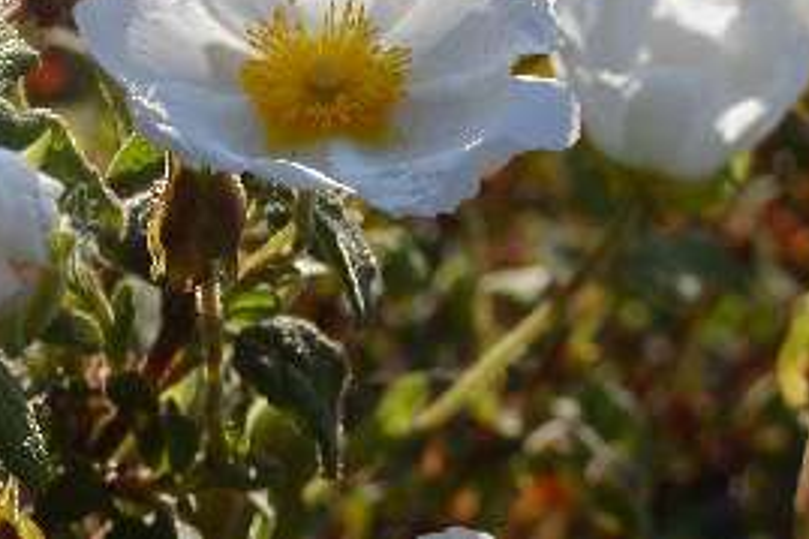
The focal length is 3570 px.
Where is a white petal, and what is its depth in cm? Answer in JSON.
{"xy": [455, 146], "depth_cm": 29.1}
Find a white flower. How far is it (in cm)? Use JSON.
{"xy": [335, 31], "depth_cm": 31.0}
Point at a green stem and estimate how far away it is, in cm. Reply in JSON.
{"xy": [527, 326], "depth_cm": 35.0}
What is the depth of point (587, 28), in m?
0.347
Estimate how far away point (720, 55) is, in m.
0.345
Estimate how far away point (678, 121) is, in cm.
33.4
